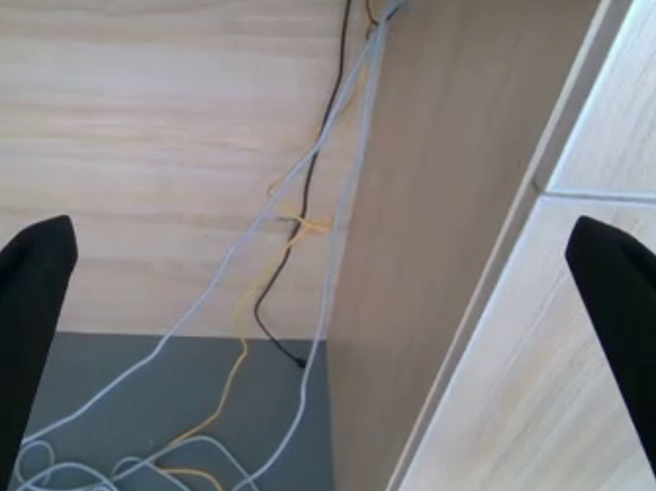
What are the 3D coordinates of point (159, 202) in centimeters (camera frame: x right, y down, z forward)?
(-26.6, -6.6, 104.2)

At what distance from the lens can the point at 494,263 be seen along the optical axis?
0.468 metres

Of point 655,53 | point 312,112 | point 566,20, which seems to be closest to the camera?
point 655,53

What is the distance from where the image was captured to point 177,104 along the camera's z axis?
923mm

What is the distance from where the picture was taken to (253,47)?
2.852 ft

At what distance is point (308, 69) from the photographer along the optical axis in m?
0.891

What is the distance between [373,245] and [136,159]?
0.386m

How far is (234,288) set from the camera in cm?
118.5

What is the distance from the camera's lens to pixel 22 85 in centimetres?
89.5

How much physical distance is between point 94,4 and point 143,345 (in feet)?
2.156

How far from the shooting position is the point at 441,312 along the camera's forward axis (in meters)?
0.575

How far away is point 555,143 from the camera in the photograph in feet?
1.273

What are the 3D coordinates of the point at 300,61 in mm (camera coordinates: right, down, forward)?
(-36, -241, 884)

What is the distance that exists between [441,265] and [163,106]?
0.520m

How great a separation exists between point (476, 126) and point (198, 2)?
1.523ft

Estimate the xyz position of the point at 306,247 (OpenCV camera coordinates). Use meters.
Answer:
(-0.035, 0.007, 1.113)

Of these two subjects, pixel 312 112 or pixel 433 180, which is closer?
pixel 433 180

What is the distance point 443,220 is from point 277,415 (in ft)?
2.325

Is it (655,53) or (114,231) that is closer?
(655,53)

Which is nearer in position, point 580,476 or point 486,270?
point 486,270

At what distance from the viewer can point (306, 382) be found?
1231 millimetres

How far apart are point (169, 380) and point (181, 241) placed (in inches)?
11.06

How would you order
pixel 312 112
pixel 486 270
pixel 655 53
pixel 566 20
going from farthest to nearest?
pixel 312 112 → pixel 486 270 → pixel 566 20 → pixel 655 53
